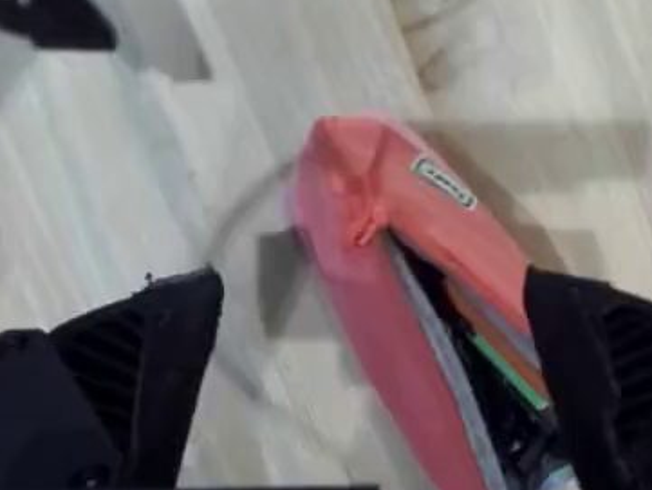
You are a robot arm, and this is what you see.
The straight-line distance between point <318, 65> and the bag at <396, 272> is 13.8cm.
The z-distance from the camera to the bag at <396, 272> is 28.7cm.
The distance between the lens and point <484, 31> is 34.9cm.
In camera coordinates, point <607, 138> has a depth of 34.9cm.
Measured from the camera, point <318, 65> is 36.3cm away.
